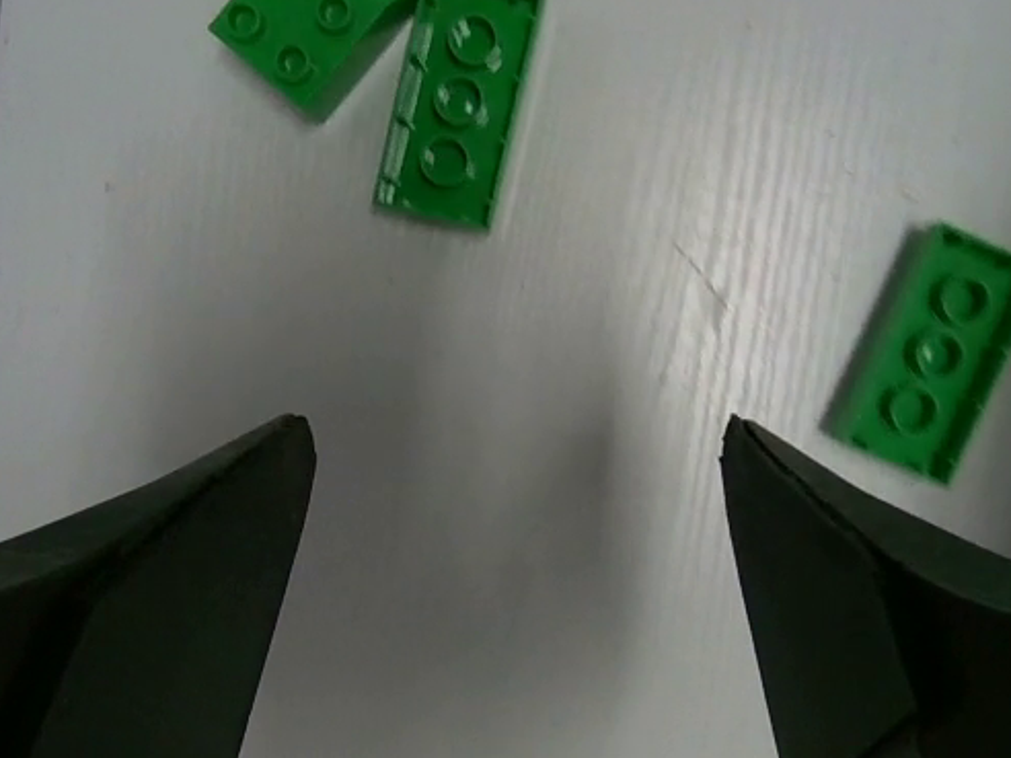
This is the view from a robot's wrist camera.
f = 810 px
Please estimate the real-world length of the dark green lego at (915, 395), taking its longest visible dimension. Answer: 6.3 centimeters.
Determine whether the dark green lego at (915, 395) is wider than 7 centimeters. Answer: Nope.
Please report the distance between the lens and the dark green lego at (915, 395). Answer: 21.6 centimeters.
